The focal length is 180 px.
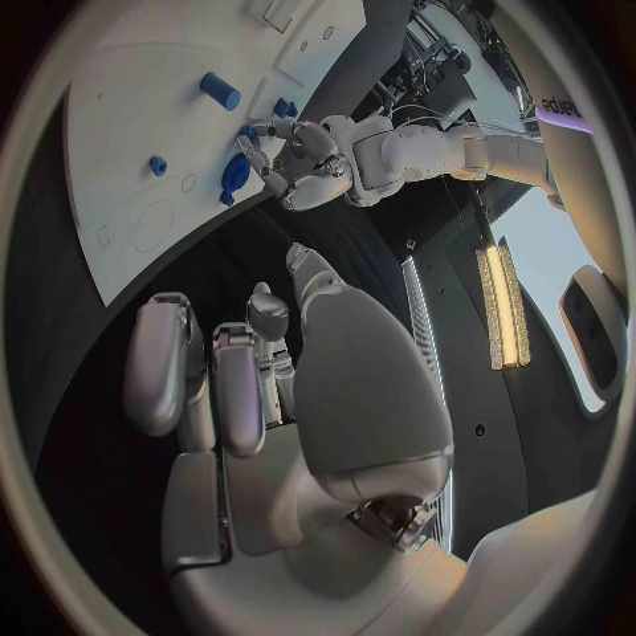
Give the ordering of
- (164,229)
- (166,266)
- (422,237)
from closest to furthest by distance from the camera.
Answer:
(164,229) → (166,266) → (422,237)

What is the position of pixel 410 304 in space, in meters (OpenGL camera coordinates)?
(1.421, 0.150, -2.385)

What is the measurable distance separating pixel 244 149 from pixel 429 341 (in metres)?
2.200

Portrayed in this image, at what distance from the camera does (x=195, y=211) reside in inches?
8.86

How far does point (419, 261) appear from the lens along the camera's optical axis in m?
2.668

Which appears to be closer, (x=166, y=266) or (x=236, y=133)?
(x=236, y=133)

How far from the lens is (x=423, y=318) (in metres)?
2.045

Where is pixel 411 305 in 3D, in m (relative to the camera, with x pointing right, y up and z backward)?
(1.423, 0.133, -2.352)

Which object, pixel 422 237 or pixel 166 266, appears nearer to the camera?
pixel 166 266

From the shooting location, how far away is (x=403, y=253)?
2.937m

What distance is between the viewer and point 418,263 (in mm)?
2685

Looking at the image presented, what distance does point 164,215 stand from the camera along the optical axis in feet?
0.552

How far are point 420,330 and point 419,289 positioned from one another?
64.7cm

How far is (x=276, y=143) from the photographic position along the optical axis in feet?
0.966

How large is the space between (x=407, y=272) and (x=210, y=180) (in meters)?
3.175

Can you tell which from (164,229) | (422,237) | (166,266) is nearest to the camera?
(164,229)

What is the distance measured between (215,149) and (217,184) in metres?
0.066

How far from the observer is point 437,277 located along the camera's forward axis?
2153 mm

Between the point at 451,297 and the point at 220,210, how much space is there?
2414mm

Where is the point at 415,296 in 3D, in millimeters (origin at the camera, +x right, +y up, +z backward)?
(1511, 246, -2376)

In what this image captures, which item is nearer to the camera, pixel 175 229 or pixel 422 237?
pixel 175 229

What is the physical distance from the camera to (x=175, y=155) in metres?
0.126

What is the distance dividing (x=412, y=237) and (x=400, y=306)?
4.711 feet
